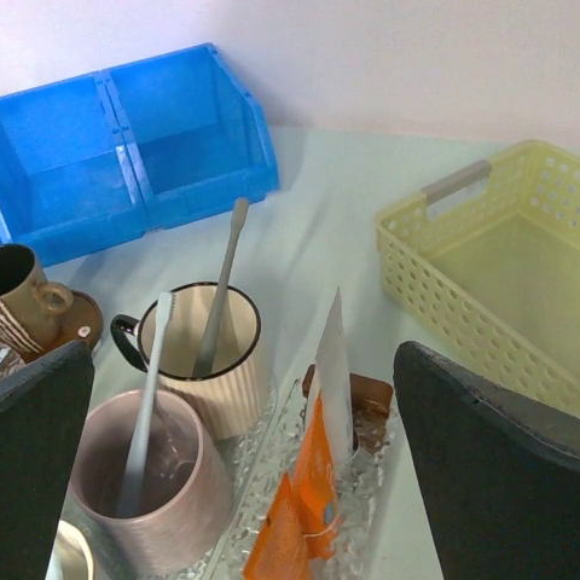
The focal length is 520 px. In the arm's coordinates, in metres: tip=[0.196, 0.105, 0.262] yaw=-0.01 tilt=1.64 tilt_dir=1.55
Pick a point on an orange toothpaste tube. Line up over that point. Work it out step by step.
Orange toothpaste tube: pixel (294, 509)
Spot straight below the gripper: (278, 494)
Offset right in the picture ≈ 0.005 m
Offset up in the picture ≈ 0.001 m
Picture right, in the arm's axes = (cos(yaw), sin(yaw)) = (cos(-0.01), sin(-0.01)) = (1.000, -0.010)
Picture up, in the arm's axes = (-sin(yaw), cos(yaw)) = (0.010, 1.000)
Move = offset right · picture right + offset up · picture up = 0.005 · (1.000, -0.010) + 0.001 · (0.010, 1.000) = (0.005, 0.001) m
New position = tip + move = (0.196, 0.105) + (0.005, 0.001) = (0.201, 0.106) m
Distance to move = √(0.005² + 0.001²) = 0.005 m
Lined up before moving (within 0.02 m)? 0.005 < 0.02, so yes
